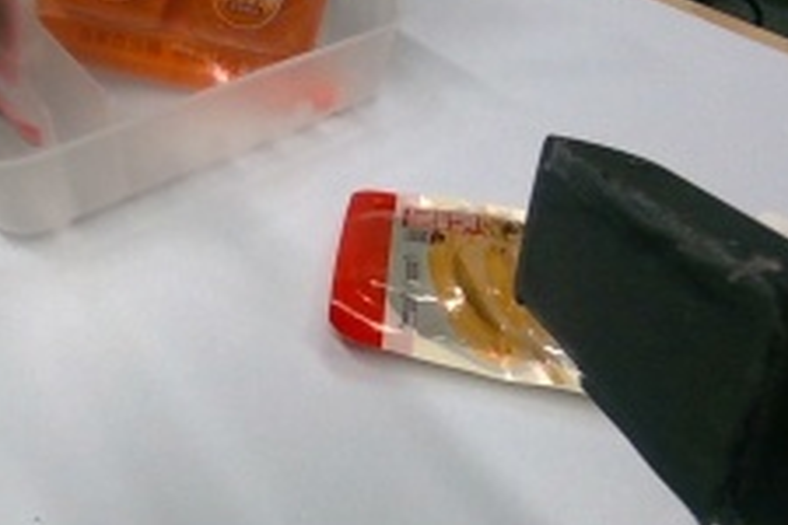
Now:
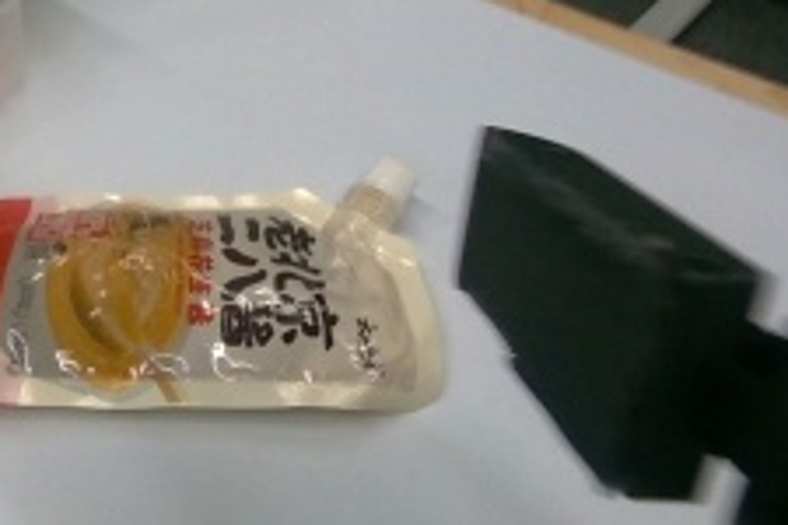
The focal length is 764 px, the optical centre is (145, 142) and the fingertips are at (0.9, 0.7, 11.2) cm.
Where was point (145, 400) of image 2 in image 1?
[527, 378]
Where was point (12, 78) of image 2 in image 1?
[367, 93]
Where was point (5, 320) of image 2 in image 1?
[395, 286]
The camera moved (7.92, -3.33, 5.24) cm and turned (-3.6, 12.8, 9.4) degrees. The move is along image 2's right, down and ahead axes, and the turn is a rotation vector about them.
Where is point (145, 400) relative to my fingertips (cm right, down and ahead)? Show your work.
Same point in image 1: (527, 378)
Lens distortion: small
Corrected for the turn = (527, 378) rotated by (3.6, -12.8, -9.4) degrees = (355, 264)
Shift in x = 355 − 145 = 210 px
Pixels from centre = 355 − 145 = 210 px
Depth = (focal length × move right − pixels from centre × move ahead) / shift = (764 × 7.92 − 210 × 5.24) / 210 = (6050.88 − 1100.4) / 210 = 4950.48 / 210 = 23.6 cm
Right of the camera = (x − centre x) × depth / focal length = (145 − 145) × 23.6 / 764 = 0.0 cm
Down from the camera = (y − centre y) × depth / focal length = (400 − 142) × 23.6 / 764 = 8.0 cm
From the fingertips = (right, down, depth) − fingertips = (0.0, 8.0, 23.6) − (0.9, 0.7, 11.2) = (-0.9, 7.3, 12.4) cm
Between the fingers? no
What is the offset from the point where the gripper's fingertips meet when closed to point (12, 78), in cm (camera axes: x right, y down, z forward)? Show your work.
Same point in image 1: (367, 93)
Lens distortion: small
Corrected for the turn = (367, 93) rotated by (3.6, -12.8, -9.4) degrees = (178, 26)
Shift in x = 178 − 12 = 166 px
Pixels from centre = 178 − 145 = 33 px
Depth = (focal length × move right − pixels from centre × move ahead) / shift = (764 × 7.92 − 33 × 5.24) / 166 = (6050.88 − 172.92) / 166 = 5877.96 / 166 = 35.4 cm
Right of the camera = (x − centre x) × depth / focal length = (12 − 145) × 35.4 / 764 = -6.2 cm
Down from the camera = (y − centre y) × depth / focal length = (78 − 142) × 35.4 / 764 = -3.0 cm
From the fingertips = (right, down, depth) − fingertips = (-6.2, -3.0, 35.4) − (0.9, 0.7, 11.2) = (-7.1, -3.7, 24.2) cm
Between the fingers? no
